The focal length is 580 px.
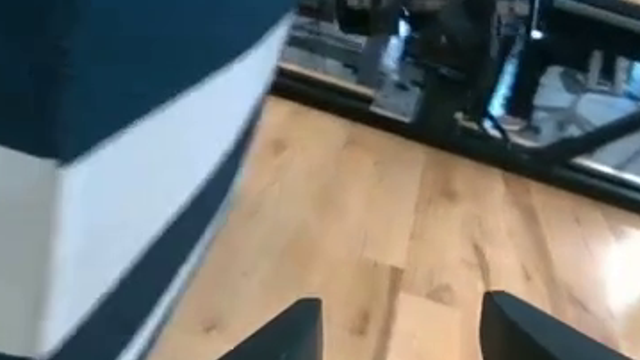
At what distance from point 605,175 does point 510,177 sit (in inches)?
5.96

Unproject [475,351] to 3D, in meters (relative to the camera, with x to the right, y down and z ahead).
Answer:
(0.108, 0.120, 0.390)

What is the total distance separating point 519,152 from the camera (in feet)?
2.447

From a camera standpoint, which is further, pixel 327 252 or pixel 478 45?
pixel 478 45

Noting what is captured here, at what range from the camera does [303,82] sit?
0.799m

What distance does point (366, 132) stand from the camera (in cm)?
73.3

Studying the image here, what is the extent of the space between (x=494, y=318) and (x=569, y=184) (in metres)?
0.693

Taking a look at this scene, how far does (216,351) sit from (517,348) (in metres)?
0.284

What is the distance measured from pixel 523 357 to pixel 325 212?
1.442 ft

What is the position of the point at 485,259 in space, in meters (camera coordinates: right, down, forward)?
(0.150, 0.072, 0.511)

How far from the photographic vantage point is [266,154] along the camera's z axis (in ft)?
1.975

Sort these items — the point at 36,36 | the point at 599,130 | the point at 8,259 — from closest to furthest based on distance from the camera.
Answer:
the point at 36,36 < the point at 8,259 < the point at 599,130

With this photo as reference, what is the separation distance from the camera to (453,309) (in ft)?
1.414

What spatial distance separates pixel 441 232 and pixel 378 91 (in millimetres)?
309

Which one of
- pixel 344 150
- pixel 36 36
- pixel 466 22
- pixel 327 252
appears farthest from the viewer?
pixel 344 150

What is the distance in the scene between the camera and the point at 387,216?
540 mm

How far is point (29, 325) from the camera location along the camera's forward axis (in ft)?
0.541

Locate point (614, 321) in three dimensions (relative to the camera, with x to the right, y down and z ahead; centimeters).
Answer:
(24.7, 11.9, 46.2)

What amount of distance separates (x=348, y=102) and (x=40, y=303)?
63.3cm

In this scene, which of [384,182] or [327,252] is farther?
[384,182]

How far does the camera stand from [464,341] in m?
0.398

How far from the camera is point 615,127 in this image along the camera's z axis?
0.759 metres

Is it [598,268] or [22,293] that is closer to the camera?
[22,293]
